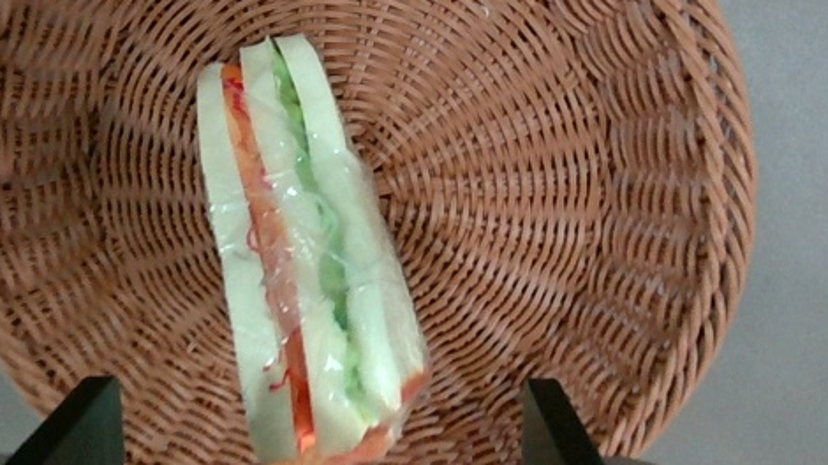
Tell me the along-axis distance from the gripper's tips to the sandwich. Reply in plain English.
In the pointing direction, the distance still to close between the jaws and the sandwich is 4.7 centimetres.
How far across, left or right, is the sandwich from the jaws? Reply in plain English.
The horizontal offset in the image from the tool tip to the sandwich is 0.9 centimetres left.
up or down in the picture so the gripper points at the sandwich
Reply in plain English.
Pointing the TCP at the sandwich means moving it in the image up.
